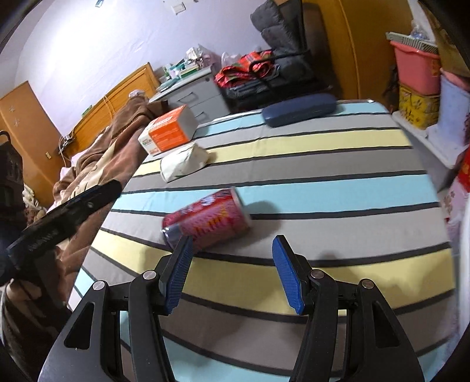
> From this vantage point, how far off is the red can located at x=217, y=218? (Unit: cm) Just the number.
16.2
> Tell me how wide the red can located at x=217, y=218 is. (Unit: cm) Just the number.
4.4
